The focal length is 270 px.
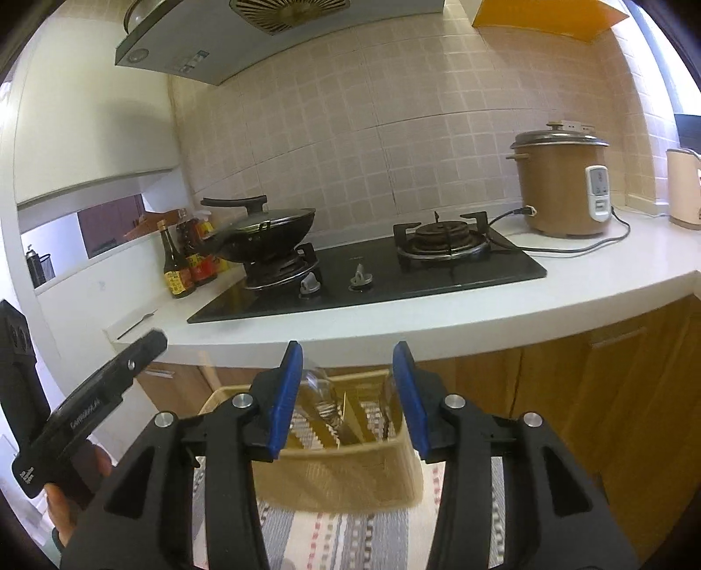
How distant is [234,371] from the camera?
0.45m

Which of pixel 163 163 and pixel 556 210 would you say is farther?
pixel 163 163

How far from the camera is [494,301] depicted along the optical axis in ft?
1.07

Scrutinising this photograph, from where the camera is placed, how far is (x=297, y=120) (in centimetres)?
77.7

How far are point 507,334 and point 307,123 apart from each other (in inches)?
32.97

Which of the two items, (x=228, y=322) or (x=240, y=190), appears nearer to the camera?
(x=228, y=322)

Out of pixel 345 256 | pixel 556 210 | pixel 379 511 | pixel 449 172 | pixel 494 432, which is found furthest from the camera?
pixel 449 172

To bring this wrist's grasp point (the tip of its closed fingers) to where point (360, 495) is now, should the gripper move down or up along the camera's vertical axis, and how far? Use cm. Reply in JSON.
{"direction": "down", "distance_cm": 14.9}

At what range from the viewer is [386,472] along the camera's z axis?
16.4 cm

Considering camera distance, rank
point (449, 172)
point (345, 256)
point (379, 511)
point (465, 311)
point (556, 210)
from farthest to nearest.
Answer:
point (449, 172)
point (345, 256)
point (556, 210)
point (465, 311)
point (379, 511)

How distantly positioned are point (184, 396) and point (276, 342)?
41.5 cm

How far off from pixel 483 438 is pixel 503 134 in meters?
0.91

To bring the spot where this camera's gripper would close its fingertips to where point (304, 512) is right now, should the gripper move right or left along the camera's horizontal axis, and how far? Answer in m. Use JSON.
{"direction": "left", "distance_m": 0.051}

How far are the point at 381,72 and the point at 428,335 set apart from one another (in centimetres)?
81.2

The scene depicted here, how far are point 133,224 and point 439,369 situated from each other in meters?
1.54

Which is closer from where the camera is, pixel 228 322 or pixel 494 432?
pixel 494 432

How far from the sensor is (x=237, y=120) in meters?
0.81

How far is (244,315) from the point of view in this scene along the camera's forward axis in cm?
49.1

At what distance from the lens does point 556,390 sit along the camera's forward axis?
0.33m

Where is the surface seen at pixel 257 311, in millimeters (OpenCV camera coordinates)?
(-176, 50, 496)

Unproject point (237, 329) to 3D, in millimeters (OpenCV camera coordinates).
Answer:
(-198, 78, 446)

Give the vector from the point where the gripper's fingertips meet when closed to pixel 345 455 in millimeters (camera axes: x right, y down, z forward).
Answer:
(-4, 73, 21)

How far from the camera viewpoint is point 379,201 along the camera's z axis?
33.01 inches

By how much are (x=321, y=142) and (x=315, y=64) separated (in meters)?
0.30

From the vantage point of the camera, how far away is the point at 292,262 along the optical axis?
2.180 feet

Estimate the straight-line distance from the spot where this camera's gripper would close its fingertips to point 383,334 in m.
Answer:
0.21

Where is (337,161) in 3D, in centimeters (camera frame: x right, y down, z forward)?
(-3.9, -40.2, 81.2)
